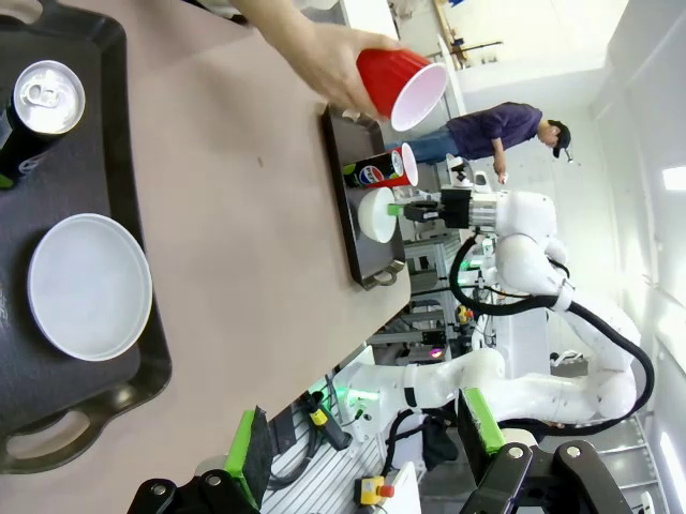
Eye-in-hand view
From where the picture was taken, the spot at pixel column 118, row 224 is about 301 millimetres away.
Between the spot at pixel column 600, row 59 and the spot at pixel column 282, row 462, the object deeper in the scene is the spot at pixel column 600, row 59.
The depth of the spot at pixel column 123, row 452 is 320 millimetres.
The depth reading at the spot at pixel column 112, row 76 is 314 millimetres.
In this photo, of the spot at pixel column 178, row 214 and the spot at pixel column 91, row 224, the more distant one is the spot at pixel column 178, row 214.
